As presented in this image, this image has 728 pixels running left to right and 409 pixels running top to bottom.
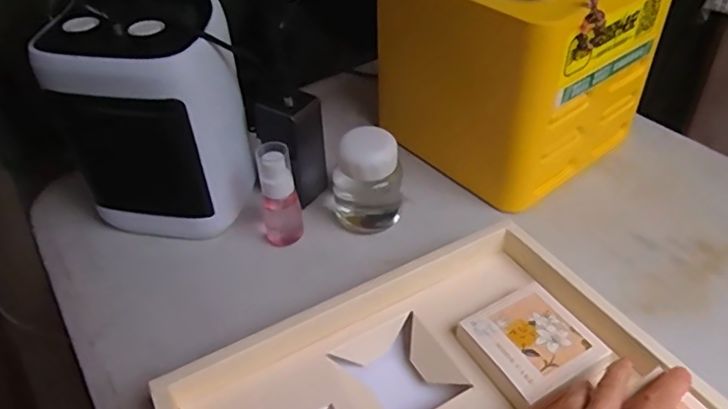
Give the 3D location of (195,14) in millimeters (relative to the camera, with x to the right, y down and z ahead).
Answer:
(-157, -178, 525)

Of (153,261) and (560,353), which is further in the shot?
(153,261)

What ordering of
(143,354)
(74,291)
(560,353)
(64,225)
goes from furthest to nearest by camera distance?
(64,225) > (74,291) > (143,354) > (560,353)

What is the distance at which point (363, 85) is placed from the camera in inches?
35.07

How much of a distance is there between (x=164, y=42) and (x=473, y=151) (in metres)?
0.348

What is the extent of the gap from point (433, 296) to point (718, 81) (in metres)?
1.481

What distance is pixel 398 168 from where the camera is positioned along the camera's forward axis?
0.594 m

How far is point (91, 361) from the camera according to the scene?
520 mm

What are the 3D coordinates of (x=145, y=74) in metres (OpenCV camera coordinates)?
(-0.187, -0.112, 0.483)

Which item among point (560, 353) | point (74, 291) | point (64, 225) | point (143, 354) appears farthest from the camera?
point (64, 225)

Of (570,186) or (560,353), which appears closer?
(560,353)

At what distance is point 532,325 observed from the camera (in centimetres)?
46.0

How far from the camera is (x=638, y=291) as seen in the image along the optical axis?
0.557 meters

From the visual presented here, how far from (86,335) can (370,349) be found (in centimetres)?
27.1

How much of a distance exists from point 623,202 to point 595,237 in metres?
0.069

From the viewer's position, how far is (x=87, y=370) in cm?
51.4

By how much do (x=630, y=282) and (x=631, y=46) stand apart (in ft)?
0.843

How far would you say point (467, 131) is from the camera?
25.51 inches

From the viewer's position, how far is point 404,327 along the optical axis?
504 mm

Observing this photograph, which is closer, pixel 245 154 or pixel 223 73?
pixel 223 73

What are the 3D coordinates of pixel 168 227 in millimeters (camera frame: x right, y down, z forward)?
(-214, 24, 624)

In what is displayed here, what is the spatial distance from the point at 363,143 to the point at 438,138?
0.455 ft

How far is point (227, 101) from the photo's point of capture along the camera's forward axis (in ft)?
1.878
